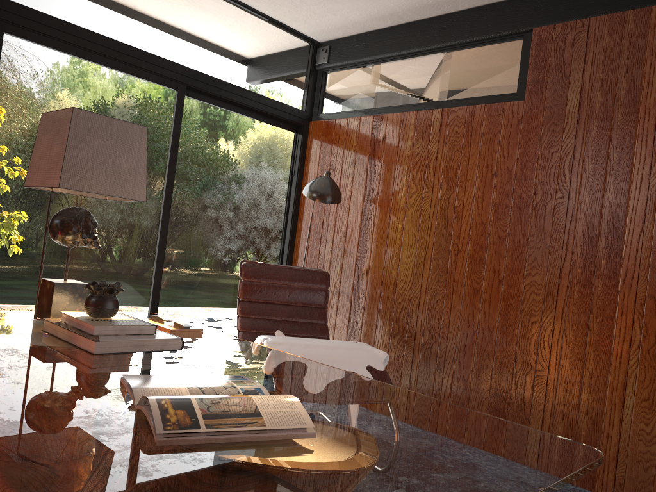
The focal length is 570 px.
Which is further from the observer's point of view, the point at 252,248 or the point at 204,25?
the point at 252,248

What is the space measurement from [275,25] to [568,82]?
2054 millimetres

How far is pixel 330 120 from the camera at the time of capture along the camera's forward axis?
164 inches

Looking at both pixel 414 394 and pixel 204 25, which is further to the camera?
pixel 204 25

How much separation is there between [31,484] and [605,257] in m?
2.71

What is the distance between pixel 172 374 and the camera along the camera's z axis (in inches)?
56.6

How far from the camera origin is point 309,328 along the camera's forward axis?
3.48m

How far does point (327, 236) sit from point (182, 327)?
2.21m

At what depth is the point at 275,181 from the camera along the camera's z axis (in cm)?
420

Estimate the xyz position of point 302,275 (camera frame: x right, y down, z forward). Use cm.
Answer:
(-16, 19, 358)

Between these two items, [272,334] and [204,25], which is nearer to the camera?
[272,334]

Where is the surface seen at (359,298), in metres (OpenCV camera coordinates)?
(0.21, 0.35, 3.83)

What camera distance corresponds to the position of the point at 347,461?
978 millimetres

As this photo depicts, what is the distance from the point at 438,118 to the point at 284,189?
4.29ft

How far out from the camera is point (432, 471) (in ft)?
3.22

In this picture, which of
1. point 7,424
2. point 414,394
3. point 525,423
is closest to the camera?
point 7,424

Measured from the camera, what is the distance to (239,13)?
379 cm

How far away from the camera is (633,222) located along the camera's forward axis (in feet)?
8.95

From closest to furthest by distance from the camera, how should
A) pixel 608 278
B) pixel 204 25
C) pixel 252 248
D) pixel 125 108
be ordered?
pixel 608 278
pixel 125 108
pixel 204 25
pixel 252 248

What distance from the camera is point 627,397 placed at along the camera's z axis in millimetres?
2677

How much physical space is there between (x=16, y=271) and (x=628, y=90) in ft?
10.5

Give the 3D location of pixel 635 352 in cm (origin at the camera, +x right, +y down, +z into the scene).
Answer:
(145, 50, 267)

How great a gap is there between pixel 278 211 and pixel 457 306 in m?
1.58
